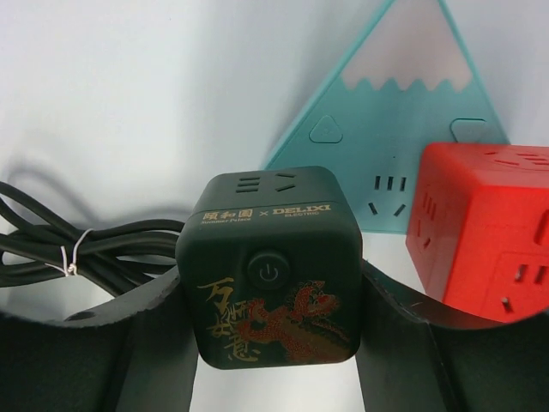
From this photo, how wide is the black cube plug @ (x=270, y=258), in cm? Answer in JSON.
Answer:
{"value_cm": 5.6}
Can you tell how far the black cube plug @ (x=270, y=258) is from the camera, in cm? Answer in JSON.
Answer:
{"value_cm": 10.0}
